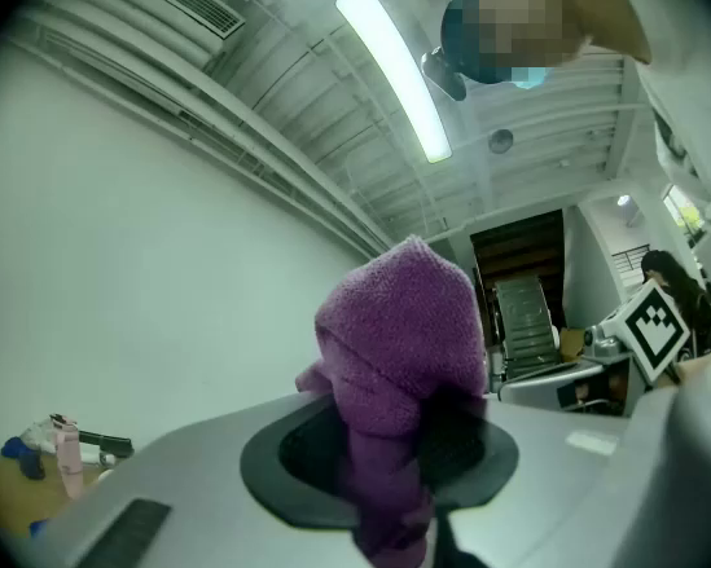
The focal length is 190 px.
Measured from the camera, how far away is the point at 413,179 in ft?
5.840

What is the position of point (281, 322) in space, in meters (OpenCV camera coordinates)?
(-0.571, 0.297, 1.453)

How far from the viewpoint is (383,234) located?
2098mm

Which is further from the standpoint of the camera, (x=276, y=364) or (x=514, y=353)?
(x=514, y=353)

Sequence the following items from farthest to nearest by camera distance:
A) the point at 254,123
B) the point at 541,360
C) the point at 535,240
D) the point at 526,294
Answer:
1. the point at 535,240
2. the point at 526,294
3. the point at 541,360
4. the point at 254,123

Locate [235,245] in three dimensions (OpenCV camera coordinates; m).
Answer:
(-0.860, -0.278, 1.278)

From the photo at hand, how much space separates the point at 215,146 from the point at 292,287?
130.7 centimetres

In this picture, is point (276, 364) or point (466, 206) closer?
point (276, 364)

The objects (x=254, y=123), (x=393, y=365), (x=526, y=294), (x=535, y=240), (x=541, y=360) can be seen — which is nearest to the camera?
(x=393, y=365)

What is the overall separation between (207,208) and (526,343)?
2.912m

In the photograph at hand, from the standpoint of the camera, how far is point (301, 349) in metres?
1.529

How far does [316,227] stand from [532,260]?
2818mm

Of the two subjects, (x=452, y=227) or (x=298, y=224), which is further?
(x=452, y=227)

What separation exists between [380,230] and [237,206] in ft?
4.466

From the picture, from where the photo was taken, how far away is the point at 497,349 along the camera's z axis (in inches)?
87.57

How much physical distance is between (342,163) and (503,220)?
6.123 ft

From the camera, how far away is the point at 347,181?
1861 mm

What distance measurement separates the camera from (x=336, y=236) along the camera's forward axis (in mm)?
2285

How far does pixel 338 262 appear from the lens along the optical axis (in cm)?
221.6

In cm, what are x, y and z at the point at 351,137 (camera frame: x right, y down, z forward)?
(-4.9, -123.5, 143.4)

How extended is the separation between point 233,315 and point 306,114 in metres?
1.586

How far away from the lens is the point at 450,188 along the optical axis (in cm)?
182.6

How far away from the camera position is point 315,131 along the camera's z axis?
1.388 meters
